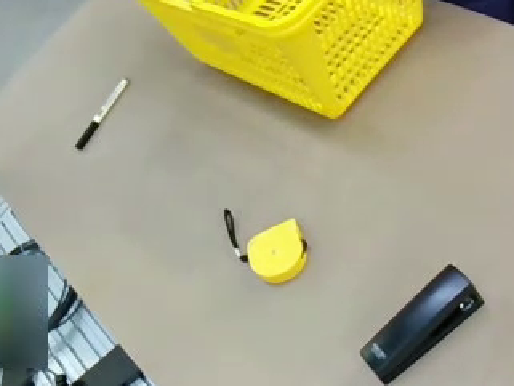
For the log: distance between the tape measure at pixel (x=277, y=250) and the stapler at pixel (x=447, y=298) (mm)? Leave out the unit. 190
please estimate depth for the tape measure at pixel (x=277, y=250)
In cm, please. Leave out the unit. 59.4
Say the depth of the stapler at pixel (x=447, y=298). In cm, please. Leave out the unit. 46.7
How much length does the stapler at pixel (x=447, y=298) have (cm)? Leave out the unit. 11.1
